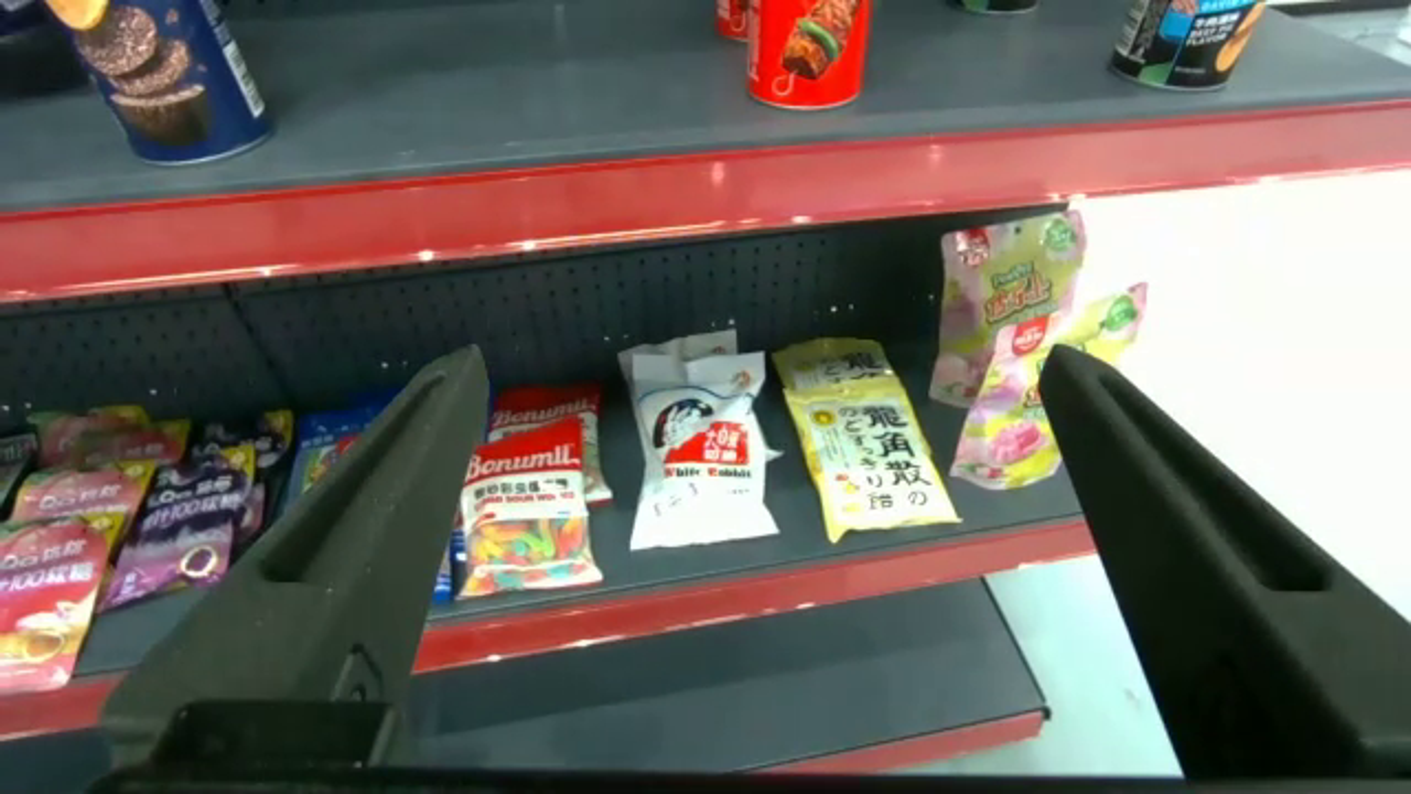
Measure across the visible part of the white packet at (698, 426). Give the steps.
Real span ≈ 19.8 cm
Edges: (695, 359), (704, 542)
Apparent span = sqrt((704 - 695)^2 + (542 - 359)^2) = 183 px
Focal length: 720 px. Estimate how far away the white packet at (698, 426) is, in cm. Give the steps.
Distance from the camera = focal length * real span / apparent span = 720 * 19.8 / 183 = 77.9 cm
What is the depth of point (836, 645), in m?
1.116
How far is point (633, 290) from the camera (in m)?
0.825
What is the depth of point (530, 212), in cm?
35.9
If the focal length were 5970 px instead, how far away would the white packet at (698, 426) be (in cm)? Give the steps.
Distance from the camera = focal length * real span / apparent span = 5970 * 19.8 / 183 = 645.9 cm
